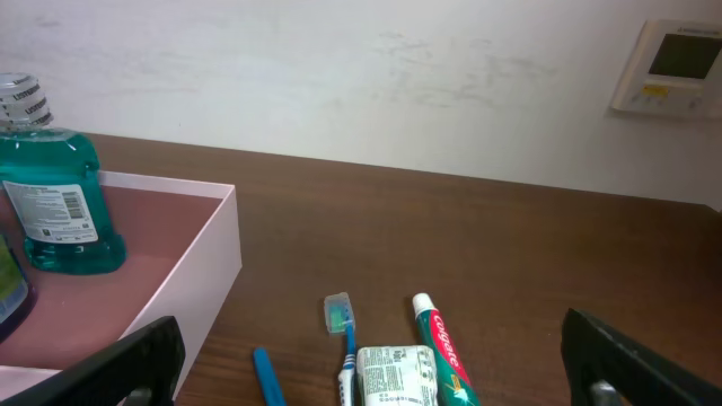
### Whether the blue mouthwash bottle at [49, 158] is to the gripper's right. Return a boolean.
false

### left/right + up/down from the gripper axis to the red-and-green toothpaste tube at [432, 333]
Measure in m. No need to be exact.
The sideways and vertical offset from the gripper's axis to the red-and-green toothpaste tube at [432, 333] is 0.06 m right and 0.15 m down.

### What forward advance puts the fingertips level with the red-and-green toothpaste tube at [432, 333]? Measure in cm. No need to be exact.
About 15 cm along the axis.

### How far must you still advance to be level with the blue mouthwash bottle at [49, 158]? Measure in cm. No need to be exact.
Roughly 19 cm ahead of the tips.

